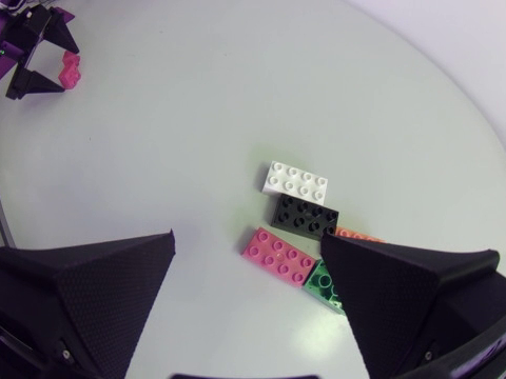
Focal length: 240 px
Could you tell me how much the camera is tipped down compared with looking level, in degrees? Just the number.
69

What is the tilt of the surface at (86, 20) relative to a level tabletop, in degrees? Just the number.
0

